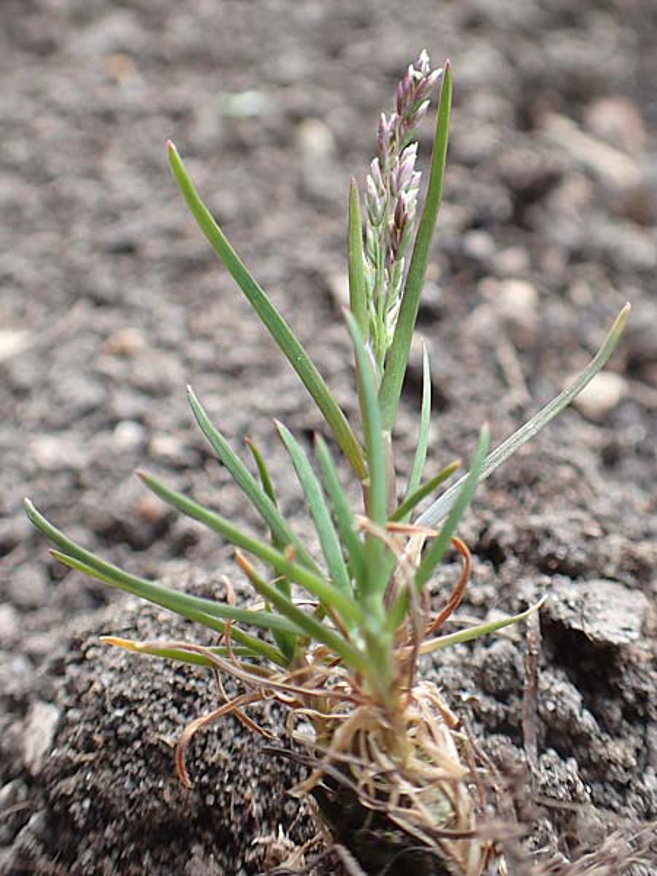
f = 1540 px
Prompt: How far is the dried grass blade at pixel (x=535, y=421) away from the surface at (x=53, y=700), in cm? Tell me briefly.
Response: Straight line: 5.4 cm.

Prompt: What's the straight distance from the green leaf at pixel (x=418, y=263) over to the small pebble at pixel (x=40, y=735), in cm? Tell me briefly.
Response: Around 5.6 cm.

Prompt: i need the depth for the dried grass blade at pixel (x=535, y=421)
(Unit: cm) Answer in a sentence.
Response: The depth is 12.2 cm.

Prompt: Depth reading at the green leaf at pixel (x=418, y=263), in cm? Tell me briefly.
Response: About 12.0 cm from the camera.

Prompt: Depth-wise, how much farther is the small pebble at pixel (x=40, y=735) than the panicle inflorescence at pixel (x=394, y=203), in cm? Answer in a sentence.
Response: The small pebble at pixel (x=40, y=735) is farther by 2.4 cm.

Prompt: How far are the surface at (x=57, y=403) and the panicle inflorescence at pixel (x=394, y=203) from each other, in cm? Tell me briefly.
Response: roughly 7.9 cm

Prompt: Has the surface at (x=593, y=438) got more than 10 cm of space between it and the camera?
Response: Yes

